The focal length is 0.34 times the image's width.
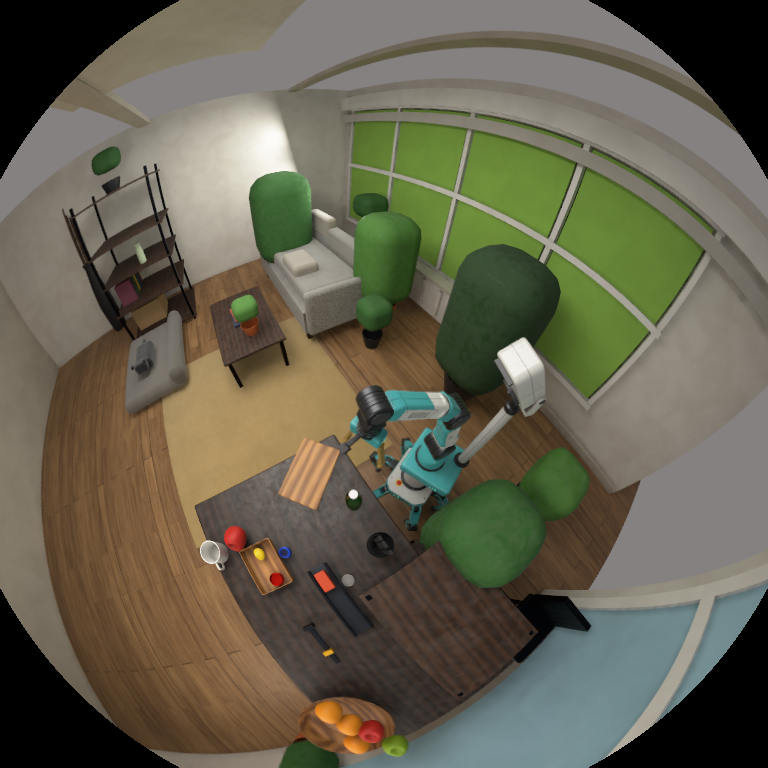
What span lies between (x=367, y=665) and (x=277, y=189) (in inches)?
154.63

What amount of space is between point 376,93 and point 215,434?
179.48 inches

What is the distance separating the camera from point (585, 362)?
188.8cm

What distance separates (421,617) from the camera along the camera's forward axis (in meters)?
0.776

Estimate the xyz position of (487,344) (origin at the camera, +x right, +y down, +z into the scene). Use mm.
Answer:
(676, -258, 1608)

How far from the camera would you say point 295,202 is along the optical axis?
247.3 centimetres

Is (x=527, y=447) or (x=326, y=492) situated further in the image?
(x=527, y=447)

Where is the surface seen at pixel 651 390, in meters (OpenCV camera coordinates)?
(2.305, 0.056, 1.414)

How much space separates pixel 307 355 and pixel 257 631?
247.6cm

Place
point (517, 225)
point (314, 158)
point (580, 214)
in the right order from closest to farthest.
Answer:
1. point (580, 214)
2. point (517, 225)
3. point (314, 158)

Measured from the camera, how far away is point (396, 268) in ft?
7.444

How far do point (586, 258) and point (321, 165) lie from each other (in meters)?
4.206

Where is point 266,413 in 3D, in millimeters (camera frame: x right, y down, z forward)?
(-1092, 274, 2259)

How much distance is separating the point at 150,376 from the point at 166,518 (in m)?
1.587

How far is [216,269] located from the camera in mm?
3602

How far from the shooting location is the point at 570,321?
6.146ft

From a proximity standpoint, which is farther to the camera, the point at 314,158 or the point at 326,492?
the point at 314,158

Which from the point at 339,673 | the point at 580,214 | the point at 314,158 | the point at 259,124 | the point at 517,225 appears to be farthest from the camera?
the point at 314,158

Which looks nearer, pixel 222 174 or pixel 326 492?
pixel 326 492

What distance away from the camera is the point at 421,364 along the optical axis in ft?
9.224

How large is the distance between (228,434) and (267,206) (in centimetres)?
252.9

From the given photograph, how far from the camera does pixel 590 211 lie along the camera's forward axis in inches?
48.95

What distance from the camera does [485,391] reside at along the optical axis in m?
1.953
